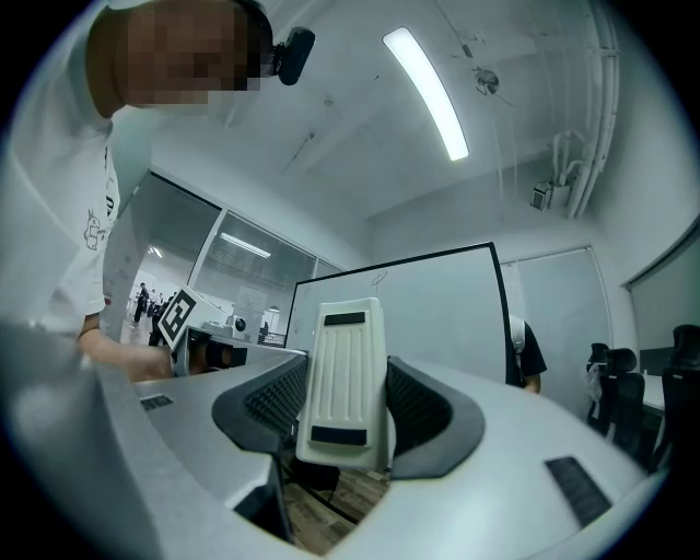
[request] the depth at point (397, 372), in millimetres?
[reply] It's roughly 80 millimetres from the lens.
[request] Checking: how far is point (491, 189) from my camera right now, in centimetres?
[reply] About 189.9 centimetres from the camera.
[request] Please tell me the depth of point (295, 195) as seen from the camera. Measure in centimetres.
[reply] Somewhere near 208.4 centimetres.
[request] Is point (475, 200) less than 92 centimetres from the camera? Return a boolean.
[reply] False
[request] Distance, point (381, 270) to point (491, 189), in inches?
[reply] Estimated: 104.5 inches.
